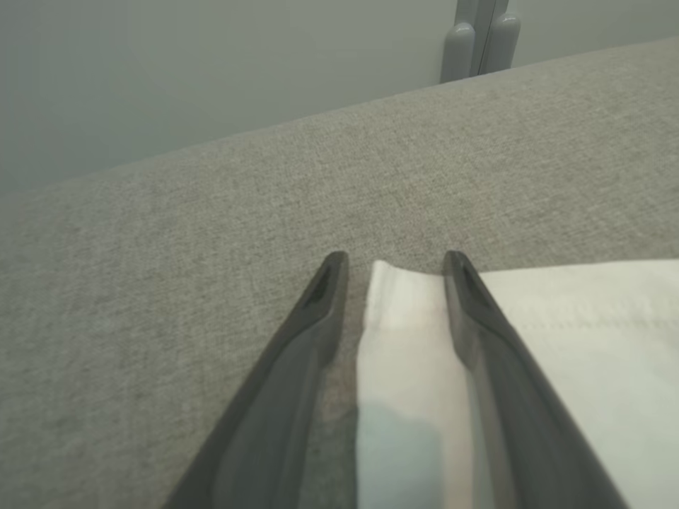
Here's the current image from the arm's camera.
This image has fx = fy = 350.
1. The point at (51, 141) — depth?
40.0 centimetres
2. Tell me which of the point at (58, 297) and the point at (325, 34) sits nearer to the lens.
The point at (58, 297)
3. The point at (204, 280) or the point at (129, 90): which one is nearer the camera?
The point at (204, 280)
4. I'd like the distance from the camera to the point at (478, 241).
10.7 centimetres
